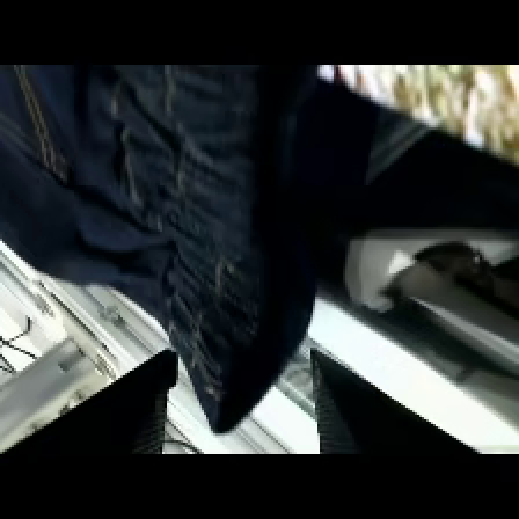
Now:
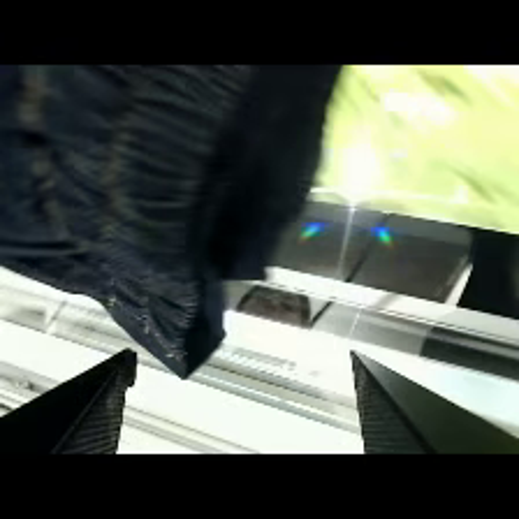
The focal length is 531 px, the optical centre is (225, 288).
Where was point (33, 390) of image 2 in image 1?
[122, 325]
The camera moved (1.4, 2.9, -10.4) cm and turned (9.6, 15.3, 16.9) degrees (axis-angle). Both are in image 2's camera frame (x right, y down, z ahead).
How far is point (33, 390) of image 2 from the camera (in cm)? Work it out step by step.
In image 1: (122, 325)
Lens distortion: small
Without the rotation = (122, 325) rotated by (-9.6, -15.3, -16.9) degrees = (-9, 478)
Parallax in y = 478 - 390 = 88 px
Pixels from centre = 478 - 288 = 190 px
Depth = (focal length * move down - pixels from centre * move ahead) / parallax = (531 * 2.9 - 190 * (-10.4)) / 88 = (1539.9 - (-1976)) / 88 = 3515.9 / 88 = 40.0 cm
